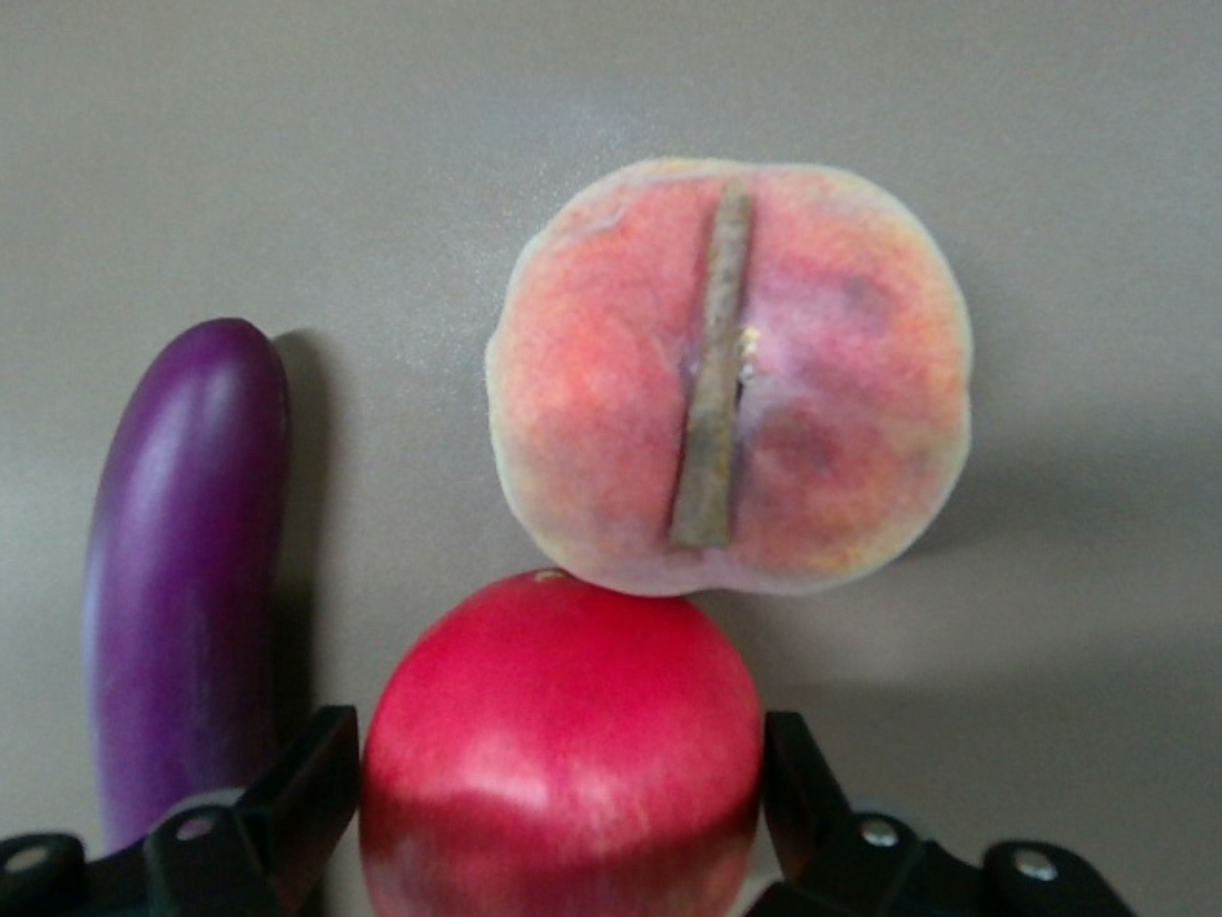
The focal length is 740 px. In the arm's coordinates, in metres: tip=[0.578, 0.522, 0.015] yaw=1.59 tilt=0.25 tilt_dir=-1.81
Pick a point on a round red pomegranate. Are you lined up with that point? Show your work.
Round red pomegranate: at (562, 746)
Spot straight below the gripper: (567, 730)
Gap right in the image ≈ 0.013 m
Gap up in the image ≈ 0.018 m, ignoring height (the point only appears below the landing spot because of the viewpoint)
Image right, in the arm's axes = (cos(yaw), sin(yaw)) = (cos(1.59), sin(1.59)) = (-0.019, 1.000)
Image up, in the arm's axes = (-sin(yaw), cos(yaw)) = (-1.000, -0.019)
Move = gap right · image right + gap up · image up = 0.013 · (-0.019, 1.000) + 0.018 · (-1.000, -0.019) = (-0.018, 0.013) m
Goal = tip + move = (0.578, 0.522) + (-0.018, 0.013) = (0.560, 0.535) m
Distance to move = √((-0.018)² + 0.013²) = 0.022 m
Lined up (within 0.02 m)? 0.022 ≥ 0.02, so no
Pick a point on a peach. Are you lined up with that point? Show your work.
Peach: at (850, 419)
Spot straight below the gripper: (567, 730)
Gap right in the image ≈ 0.056 m
Gap up in the image ≈ 0.069 m
Image right, in the arm's axes = (cos(yaw), sin(yaw)) = (cos(1.59), sin(1.59)) = (-0.019, 1.000)
Image up, in the arm's axes = (-sin(yaw), cos(yaw)) = (-1.000, -0.019)
Move = gap right · image right + gap up · image up = 0.056 · (-0.019, 1.000) + 0.069 · (-1.000, -0.019) = (-0.070, 0.055) m
Goal = tip + move = (0.578, 0.522) + (-0.070, 0.055) = (0.508, 0.577) m
Distance to move = √((-0.070)² + 0.055²) = 0.089 m
Lined up (within 0.02 m)? 0.089 ≥ 0.02, so no
